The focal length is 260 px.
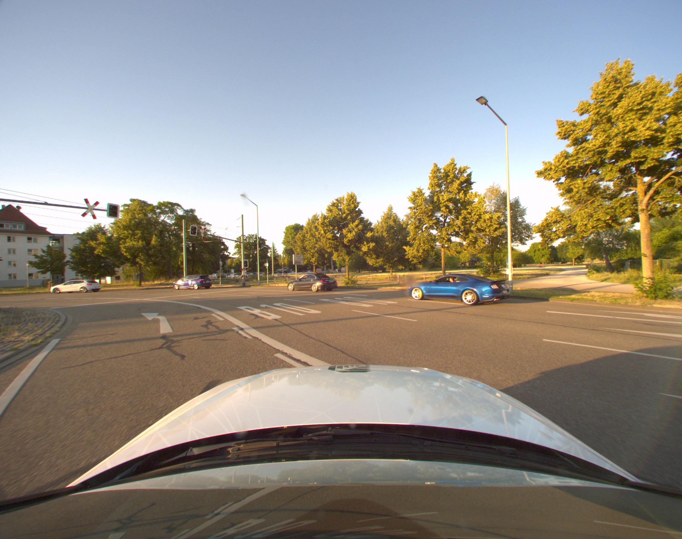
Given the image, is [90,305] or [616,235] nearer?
[90,305]

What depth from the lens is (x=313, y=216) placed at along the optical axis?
39003 millimetres

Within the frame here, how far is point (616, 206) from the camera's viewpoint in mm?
11941

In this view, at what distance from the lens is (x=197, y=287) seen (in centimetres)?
2739

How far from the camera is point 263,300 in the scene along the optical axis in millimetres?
13656

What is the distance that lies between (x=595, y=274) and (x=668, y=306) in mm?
19064

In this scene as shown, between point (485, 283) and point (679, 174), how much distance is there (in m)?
9.78

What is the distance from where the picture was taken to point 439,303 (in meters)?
11.3

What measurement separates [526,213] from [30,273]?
94.3 meters

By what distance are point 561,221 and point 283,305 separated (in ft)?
47.6

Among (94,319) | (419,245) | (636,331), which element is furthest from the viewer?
(419,245)

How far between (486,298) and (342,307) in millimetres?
5906

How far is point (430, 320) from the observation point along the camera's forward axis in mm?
7536

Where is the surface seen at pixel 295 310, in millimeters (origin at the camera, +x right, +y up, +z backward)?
(-1962, -1631, -9982)

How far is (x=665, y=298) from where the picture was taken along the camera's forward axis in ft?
33.9

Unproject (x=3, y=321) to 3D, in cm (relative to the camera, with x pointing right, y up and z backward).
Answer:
(-1085, -168, -809)

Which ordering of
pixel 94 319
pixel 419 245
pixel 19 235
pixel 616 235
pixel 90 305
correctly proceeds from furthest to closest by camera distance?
pixel 19 235 > pixel 616 235 > pixel 419 245 > pixel 90 305 > pixel 94 319

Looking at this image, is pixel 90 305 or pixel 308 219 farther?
pixel 308 219

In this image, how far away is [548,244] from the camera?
42.8ft

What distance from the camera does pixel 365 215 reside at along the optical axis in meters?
26.5

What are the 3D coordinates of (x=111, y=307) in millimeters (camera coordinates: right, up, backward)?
(-10855, -1816, -11852)

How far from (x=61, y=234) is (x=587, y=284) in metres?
96.6

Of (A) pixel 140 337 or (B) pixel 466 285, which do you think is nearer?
(A) pixel 140 337
